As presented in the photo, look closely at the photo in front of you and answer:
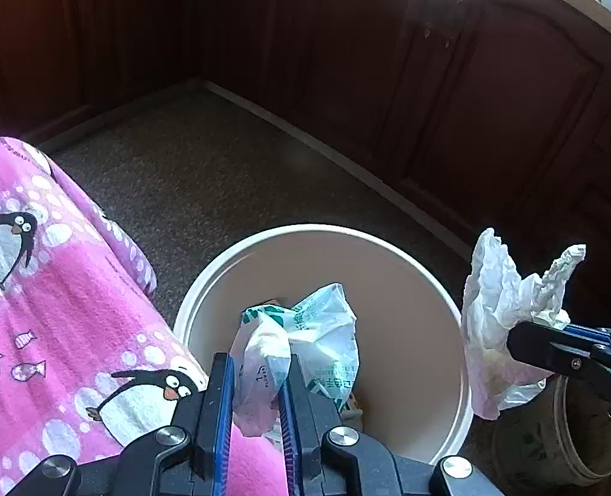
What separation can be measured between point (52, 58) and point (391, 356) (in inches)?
44.74

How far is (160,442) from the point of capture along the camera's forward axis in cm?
6.9

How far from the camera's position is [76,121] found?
101.3 cm

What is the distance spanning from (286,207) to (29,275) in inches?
34.52

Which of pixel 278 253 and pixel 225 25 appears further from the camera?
pixel 225 25

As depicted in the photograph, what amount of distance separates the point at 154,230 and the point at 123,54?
0.635 meters

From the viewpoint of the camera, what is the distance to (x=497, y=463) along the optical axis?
25.63 inches

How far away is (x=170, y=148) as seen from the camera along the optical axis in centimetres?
112.3

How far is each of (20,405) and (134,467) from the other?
14.0 cm

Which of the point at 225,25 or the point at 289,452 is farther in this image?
the point at 225,25

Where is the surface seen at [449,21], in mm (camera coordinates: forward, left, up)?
(682, -339, 509)

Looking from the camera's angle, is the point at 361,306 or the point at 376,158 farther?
the point at 376,158

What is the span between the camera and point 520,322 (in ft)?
0.501

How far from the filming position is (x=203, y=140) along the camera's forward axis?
116.9 cm

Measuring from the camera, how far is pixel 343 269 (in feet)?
1.315

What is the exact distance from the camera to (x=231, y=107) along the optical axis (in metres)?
1.320

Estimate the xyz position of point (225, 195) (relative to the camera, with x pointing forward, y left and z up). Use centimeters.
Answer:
(103.0, 22.2, 15.1)

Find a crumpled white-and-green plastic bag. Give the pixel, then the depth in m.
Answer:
(307,348), 0.124 m

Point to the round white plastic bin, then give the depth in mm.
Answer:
(386, 270), 382 mm
